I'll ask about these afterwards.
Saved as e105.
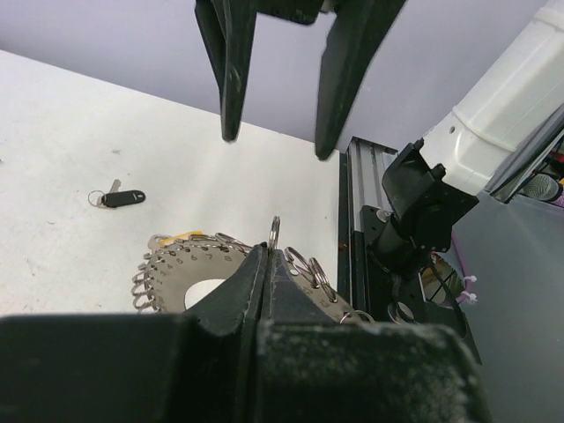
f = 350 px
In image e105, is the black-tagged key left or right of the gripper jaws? left
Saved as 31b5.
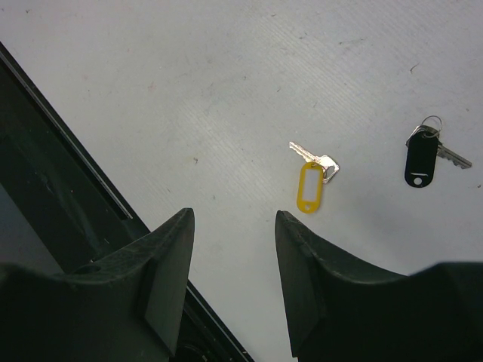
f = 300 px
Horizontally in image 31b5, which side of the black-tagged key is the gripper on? left
